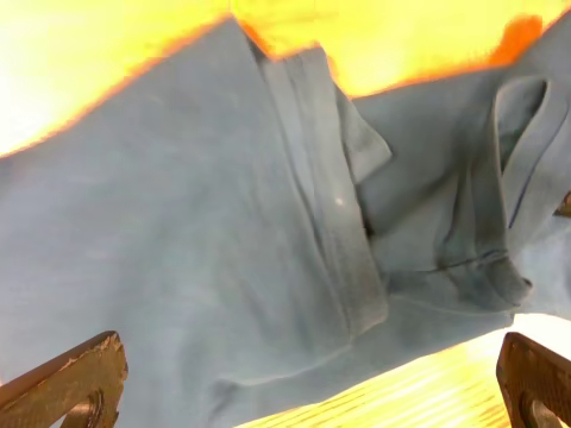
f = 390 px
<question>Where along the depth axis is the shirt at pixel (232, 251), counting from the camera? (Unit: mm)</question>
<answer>~239 mm</answer>
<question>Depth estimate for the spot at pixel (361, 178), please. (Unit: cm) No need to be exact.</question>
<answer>~26 cm</answer>
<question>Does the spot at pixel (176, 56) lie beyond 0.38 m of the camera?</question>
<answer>no</answer>
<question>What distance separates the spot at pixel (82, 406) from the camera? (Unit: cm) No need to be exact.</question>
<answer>~8 cm</answer>
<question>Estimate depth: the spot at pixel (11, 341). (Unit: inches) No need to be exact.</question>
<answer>~9 in</answer>
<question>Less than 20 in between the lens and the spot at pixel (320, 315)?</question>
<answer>yes</answer>
